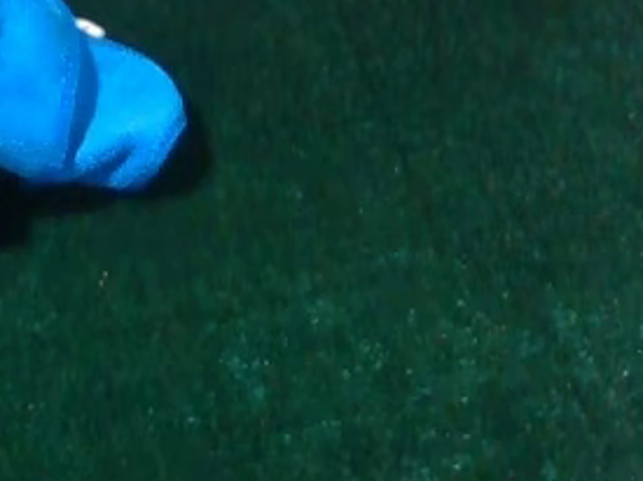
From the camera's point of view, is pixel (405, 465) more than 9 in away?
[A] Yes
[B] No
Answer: A
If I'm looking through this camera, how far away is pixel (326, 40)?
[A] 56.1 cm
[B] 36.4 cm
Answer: A
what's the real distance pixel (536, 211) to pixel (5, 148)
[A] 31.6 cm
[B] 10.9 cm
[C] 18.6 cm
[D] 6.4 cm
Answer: C
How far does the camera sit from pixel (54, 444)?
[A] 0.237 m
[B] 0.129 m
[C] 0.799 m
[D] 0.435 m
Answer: D
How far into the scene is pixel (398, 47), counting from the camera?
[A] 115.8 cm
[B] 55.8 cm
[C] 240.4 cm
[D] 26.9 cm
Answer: B
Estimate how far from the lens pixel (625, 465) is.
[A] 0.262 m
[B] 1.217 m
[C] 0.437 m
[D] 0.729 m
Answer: C
